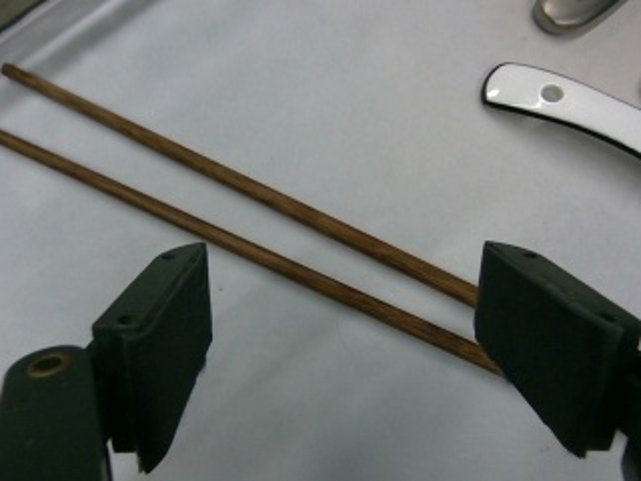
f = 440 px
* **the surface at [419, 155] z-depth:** 14.7 cm
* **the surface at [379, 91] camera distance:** 15.0 cm
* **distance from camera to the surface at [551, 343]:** 7.7 cm
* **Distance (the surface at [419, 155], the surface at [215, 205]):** 7.0 cm
